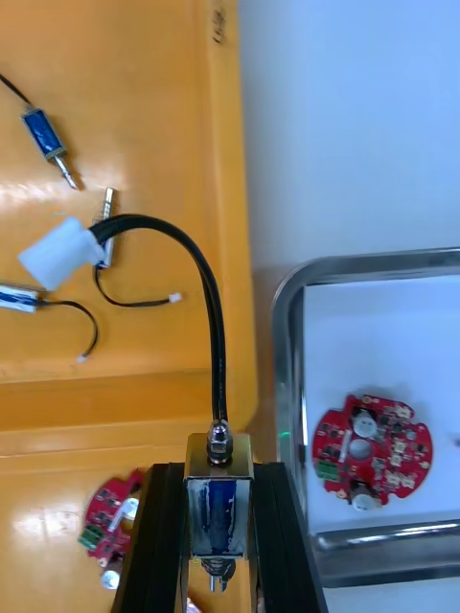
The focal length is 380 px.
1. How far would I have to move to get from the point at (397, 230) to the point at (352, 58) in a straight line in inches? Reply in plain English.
The distance of the point at (397, 230) from the point at (352, 58) is about 4.8 in.
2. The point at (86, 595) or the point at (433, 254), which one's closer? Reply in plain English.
In the depth comparison of the point at (433, 254) and the point at (86, 595), the closer one is the point at (433, 254).
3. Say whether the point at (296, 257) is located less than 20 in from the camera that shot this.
Yes.
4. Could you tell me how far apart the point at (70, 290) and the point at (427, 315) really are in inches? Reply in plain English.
The vector from the point at (70, 290) to the point at (427, 315) has a length of 10.5 in.
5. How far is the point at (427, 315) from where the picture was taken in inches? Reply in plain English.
The depth at the point at (427, 315) is 11.2 in.
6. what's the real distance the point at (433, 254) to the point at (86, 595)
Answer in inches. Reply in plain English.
The segment joining the point at (433, 254) and the point at (86, 595) has a length of 15.1 in.
